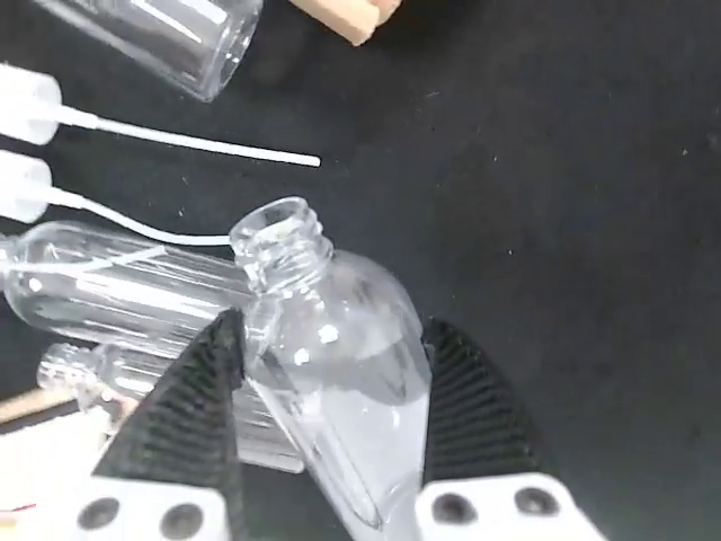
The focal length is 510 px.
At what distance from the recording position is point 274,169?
0.200 meters

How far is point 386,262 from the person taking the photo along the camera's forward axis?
21.5 cm

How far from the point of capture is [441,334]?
126 mm

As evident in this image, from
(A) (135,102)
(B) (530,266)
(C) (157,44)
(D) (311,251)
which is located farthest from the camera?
(B) (530,266)

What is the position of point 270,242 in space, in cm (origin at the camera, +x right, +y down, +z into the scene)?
(-2.1, -0.6, 13.0)

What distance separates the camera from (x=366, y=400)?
130 millimetres

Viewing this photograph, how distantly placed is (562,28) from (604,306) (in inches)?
4.62

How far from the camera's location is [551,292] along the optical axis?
8.85 inches

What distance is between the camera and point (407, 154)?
0.202m

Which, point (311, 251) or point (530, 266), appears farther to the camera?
point (530, 266)

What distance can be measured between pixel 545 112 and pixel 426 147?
0.048m

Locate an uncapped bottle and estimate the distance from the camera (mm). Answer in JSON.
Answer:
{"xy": [345, 365], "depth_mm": 128}

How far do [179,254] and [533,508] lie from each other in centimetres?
16.1

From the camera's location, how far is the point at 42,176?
0.195 m

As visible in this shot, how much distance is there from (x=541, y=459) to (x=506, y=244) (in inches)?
5.54

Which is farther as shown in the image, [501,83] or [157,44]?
[501,83]

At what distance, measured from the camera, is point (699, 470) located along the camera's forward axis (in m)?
0.261

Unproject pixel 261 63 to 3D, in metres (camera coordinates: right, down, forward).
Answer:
(-0.034, -0.074, 0.188)
